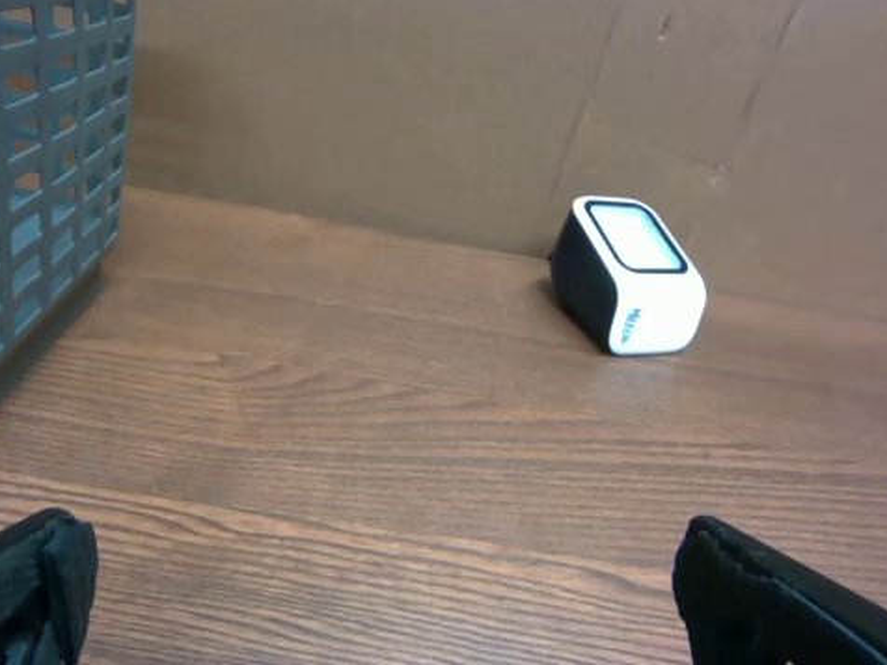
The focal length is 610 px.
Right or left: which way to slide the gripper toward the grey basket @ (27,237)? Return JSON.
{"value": "left"}
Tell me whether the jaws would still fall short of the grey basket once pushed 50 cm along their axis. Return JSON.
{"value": false}
